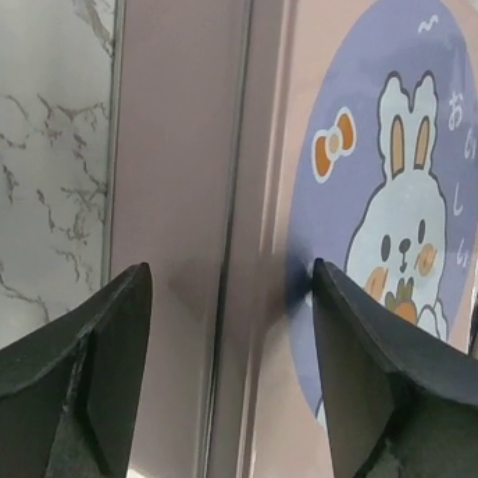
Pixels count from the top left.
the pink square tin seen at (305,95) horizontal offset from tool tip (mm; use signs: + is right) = +20
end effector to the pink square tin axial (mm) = 29
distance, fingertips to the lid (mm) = 75
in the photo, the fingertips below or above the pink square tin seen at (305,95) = below
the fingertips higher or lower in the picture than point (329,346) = higher
